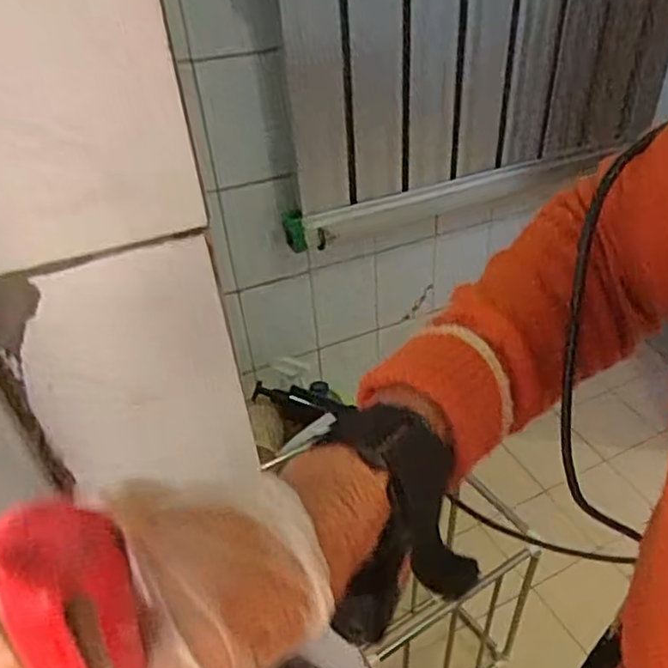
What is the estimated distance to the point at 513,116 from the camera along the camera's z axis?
1.426 metres

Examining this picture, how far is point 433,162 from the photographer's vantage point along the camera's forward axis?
1447 mm

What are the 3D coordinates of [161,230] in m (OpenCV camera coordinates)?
(-0.075, -0.043, 0.337)

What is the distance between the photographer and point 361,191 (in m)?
1.420

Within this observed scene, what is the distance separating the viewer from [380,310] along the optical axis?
1594 mm

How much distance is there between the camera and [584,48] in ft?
4.523

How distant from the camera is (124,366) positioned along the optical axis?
367mm

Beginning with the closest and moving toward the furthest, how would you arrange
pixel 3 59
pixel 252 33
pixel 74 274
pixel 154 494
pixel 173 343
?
pixel 154 494 → pixel 3 59 → pixel 74 274 → pixel 173 343 → pixel 252 33

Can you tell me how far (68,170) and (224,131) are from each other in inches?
38.28

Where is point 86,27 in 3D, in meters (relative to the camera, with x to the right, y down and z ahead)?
(-0.086, -0.107, 0.290)

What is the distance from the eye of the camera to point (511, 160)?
58.27 inches

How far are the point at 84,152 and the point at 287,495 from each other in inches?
6.77

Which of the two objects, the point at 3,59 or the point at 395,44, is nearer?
the point at 3,59

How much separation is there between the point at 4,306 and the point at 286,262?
111.0 cm

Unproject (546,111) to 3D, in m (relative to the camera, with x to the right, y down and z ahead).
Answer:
(0.437, -0.445, 1.431)

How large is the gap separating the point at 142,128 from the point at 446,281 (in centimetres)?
136.2

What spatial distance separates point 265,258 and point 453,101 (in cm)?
47.0

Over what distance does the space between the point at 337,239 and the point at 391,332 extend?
0.351m

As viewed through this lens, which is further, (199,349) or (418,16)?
(418,16)

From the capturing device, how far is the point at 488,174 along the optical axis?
4.682 feet

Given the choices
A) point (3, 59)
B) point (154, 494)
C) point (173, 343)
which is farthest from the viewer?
point (173, 343)

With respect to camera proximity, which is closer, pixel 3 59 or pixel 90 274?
pixel 3 59

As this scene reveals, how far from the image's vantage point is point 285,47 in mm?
1198
